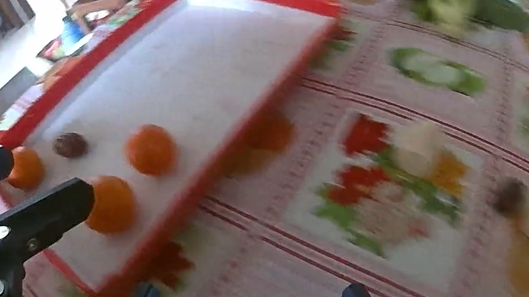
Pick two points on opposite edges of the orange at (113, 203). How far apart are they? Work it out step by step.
Physical span ≈ 3.4 cm
Edge pixels: (108, 234), (118, 177)
Apparent span = √((118 − 108)² + (234 − 177)²) = 58 px
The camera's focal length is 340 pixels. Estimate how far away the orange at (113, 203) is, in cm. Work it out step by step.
Distance from the camera = focal length × physical span ÷ apparent span = 340 × 3.4 ÷ 58 = 19.9 cm
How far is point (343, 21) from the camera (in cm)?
28.5
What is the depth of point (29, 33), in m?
2.387
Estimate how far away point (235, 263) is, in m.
0.186
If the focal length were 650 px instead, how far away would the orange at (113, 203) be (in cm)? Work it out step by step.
Distance from the camera = focal length × physical span ÷ apparent span = 650 × 3.4 ÷ 58 = 38.1 cm
